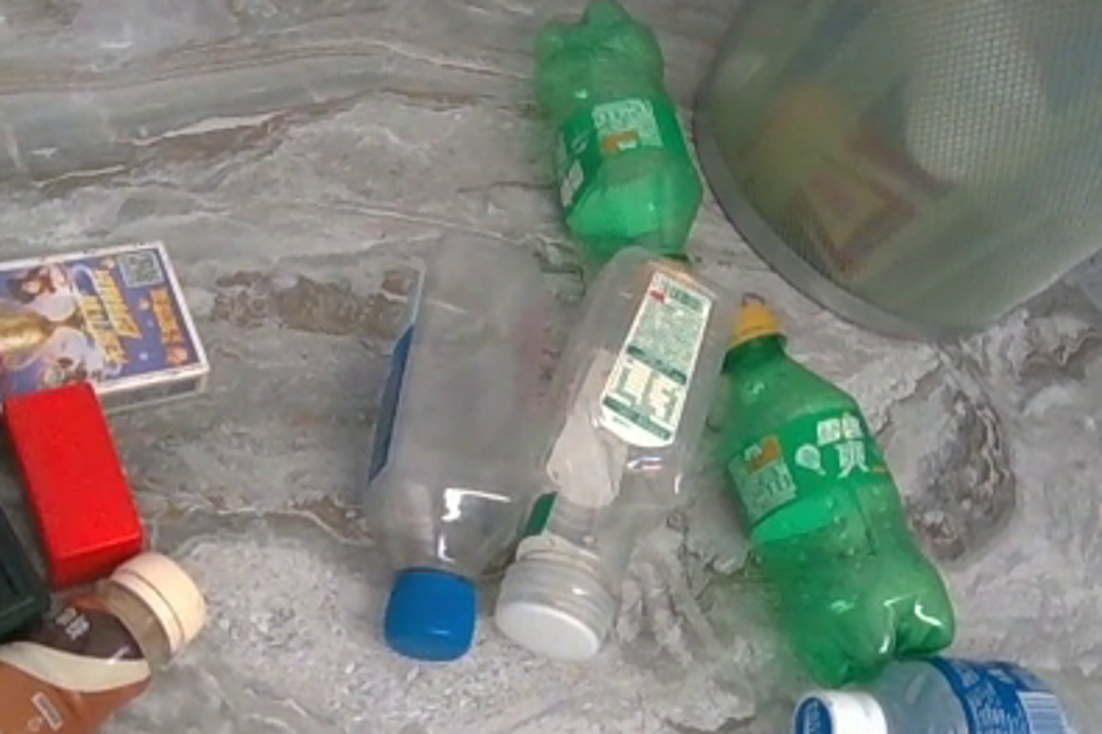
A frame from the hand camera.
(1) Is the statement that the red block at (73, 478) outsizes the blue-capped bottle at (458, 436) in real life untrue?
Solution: yes
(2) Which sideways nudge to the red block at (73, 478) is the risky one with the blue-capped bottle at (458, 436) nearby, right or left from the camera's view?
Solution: right
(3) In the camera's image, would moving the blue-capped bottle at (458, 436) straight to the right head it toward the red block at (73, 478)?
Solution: no
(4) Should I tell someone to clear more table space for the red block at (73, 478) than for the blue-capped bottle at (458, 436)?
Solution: no
